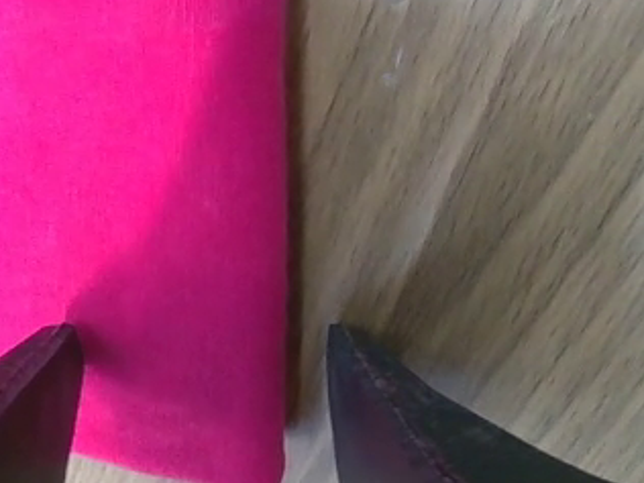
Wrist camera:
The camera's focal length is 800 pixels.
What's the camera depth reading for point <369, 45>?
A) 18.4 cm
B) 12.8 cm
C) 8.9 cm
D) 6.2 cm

B

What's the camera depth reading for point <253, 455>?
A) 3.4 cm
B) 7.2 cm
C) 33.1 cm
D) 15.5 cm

D

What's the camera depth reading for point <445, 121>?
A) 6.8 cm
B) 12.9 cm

B

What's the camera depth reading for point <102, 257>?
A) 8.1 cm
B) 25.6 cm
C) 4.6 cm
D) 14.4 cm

D

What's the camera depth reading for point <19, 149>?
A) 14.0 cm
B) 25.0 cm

A

